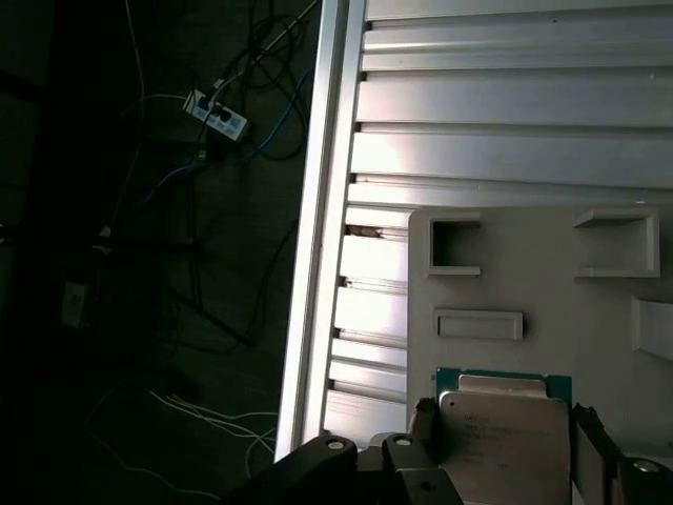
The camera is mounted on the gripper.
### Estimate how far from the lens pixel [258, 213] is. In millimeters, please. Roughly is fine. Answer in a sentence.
Pixel [258, 213] sits about 1129mm away.

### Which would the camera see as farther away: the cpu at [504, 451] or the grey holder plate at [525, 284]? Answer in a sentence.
I think the grey holder plate.

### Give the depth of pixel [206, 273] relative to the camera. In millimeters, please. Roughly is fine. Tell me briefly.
Depth: 1161mm.

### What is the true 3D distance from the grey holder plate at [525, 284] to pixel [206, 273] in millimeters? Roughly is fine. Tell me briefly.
Around 1013mm.

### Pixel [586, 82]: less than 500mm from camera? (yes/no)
yes

